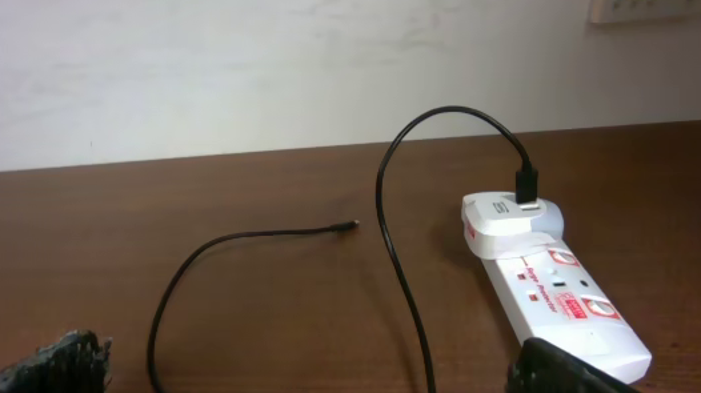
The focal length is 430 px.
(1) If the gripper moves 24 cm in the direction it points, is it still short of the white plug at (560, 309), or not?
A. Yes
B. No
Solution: B
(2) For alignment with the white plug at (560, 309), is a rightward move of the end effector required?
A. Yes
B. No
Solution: A
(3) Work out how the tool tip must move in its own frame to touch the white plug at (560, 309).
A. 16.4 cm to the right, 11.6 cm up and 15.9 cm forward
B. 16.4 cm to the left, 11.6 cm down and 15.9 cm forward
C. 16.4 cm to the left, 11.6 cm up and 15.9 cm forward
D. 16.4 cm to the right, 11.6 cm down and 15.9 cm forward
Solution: D
